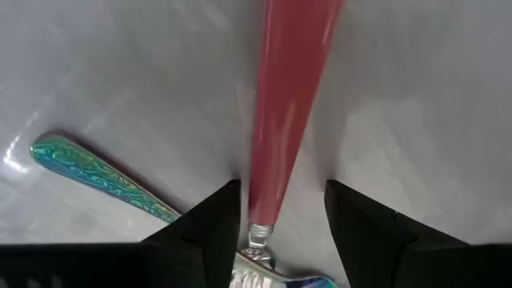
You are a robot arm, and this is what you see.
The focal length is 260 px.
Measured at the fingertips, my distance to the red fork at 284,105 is 0.040 meters.
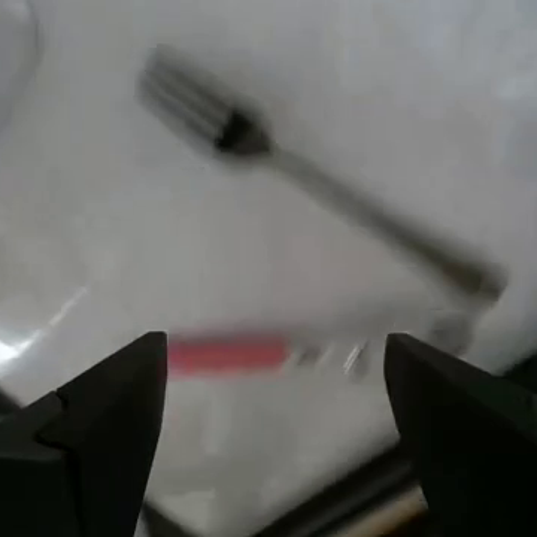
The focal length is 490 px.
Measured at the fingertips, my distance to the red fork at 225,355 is 0.158 meters.
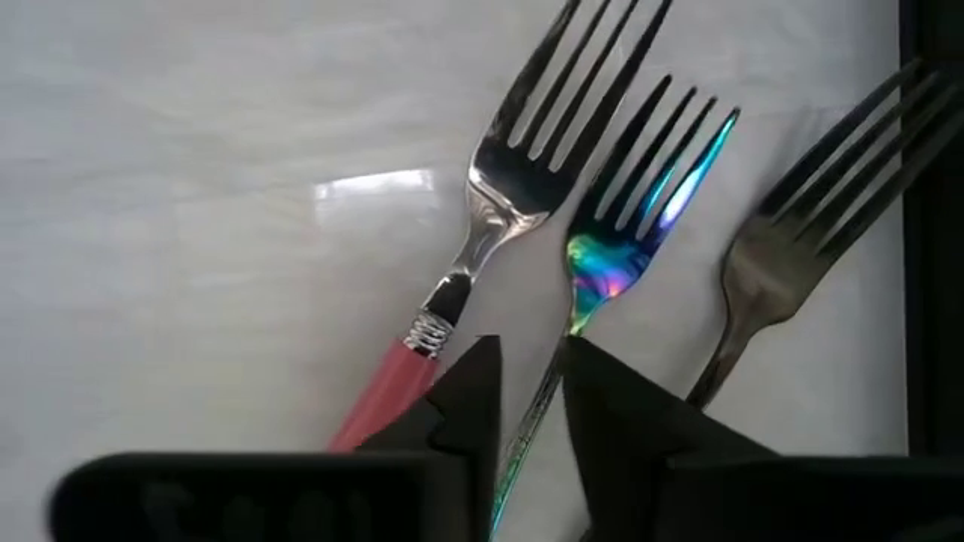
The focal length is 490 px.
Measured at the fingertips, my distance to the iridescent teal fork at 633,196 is 0.053 meters.
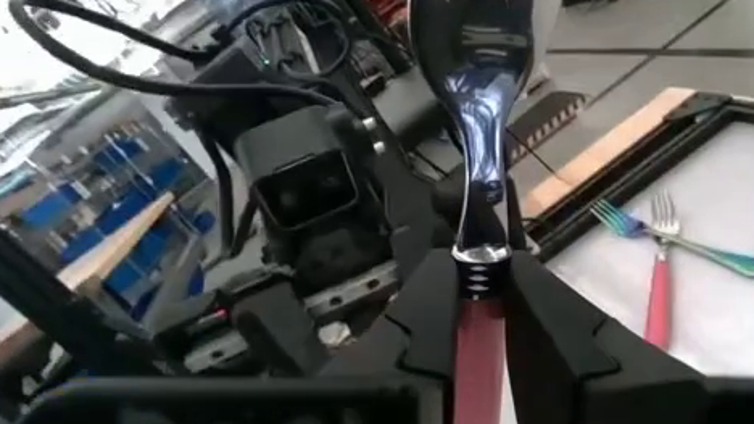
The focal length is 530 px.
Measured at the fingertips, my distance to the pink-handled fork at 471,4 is 0.055 meters.
